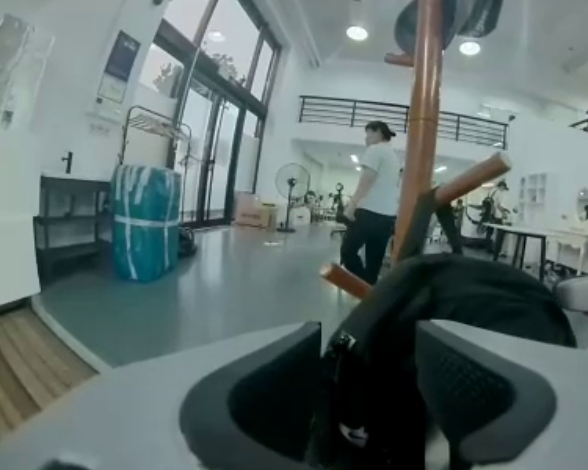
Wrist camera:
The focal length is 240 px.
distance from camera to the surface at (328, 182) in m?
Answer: 5.98
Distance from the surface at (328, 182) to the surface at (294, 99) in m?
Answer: 2.31
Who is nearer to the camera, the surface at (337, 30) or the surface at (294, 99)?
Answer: surface at (337, 30)
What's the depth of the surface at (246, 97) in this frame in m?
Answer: 4.34
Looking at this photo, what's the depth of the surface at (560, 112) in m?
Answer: 2.87
